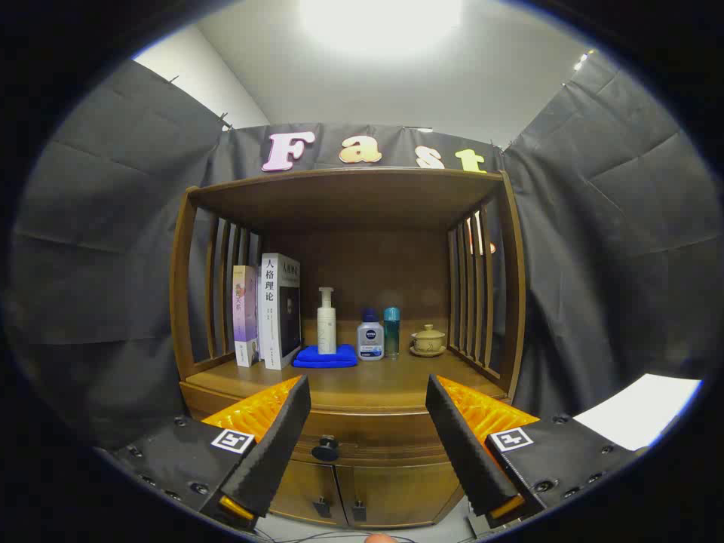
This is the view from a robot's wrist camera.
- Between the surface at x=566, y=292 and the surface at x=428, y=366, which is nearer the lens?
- the surface at x=428, y=366
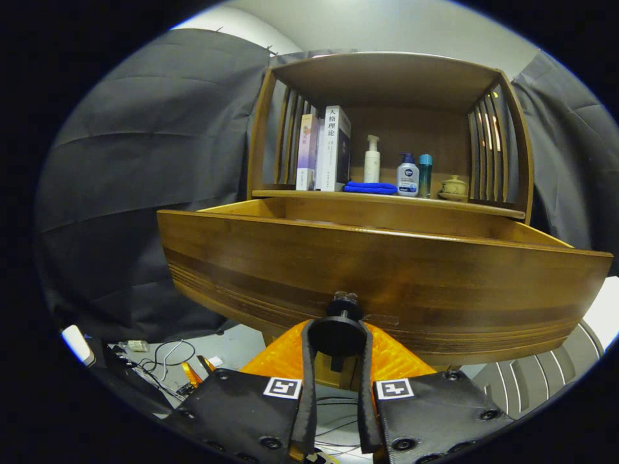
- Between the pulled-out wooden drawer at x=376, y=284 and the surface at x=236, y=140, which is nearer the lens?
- the pulled-out wooden drawer at x=376, y=284
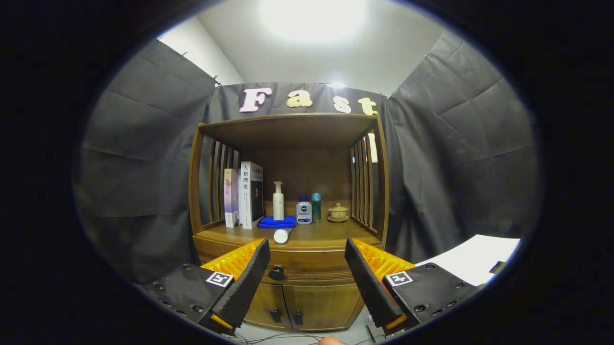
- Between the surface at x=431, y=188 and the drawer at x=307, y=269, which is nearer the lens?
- the drawer at x=307, y=269
